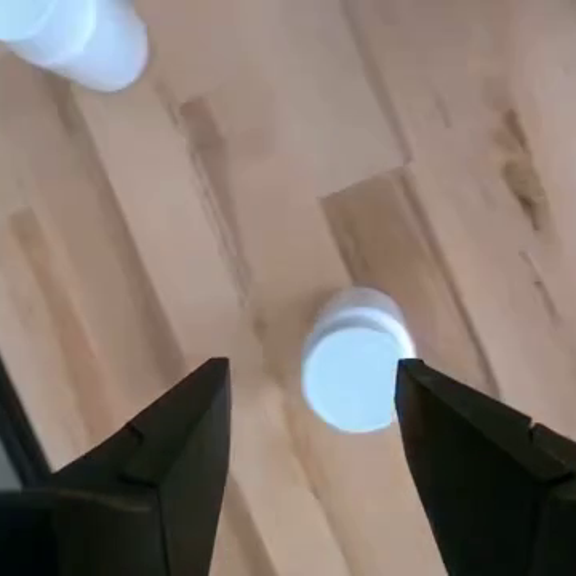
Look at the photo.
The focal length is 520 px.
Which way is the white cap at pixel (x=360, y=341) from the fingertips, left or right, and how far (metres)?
Right 0.017 m

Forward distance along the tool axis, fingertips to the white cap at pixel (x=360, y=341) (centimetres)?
About 4.8 cm

